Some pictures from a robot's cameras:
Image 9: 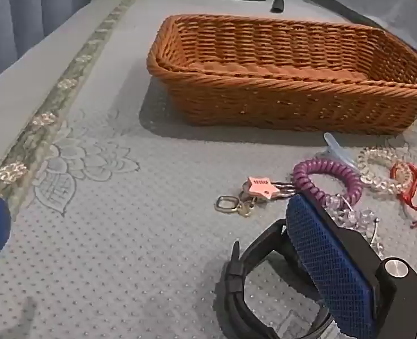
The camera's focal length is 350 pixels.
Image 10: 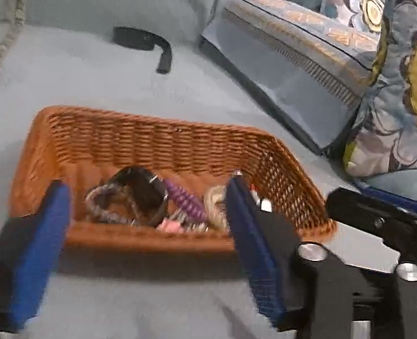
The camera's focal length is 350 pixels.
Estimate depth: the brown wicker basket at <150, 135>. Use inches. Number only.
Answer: 15.7
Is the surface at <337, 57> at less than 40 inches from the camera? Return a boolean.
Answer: true
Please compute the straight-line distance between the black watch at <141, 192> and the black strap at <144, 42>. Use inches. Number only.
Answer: 31.4
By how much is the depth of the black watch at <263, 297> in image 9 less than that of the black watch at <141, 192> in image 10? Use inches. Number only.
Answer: 5.1
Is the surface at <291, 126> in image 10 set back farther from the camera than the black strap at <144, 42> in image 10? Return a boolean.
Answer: false
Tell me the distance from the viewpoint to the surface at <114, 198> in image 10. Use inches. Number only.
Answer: 12.1
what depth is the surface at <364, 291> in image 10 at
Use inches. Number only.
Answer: 3.1
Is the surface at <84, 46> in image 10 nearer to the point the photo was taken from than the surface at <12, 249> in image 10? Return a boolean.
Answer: false
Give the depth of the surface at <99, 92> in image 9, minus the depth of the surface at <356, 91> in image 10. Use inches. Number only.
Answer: -9.8
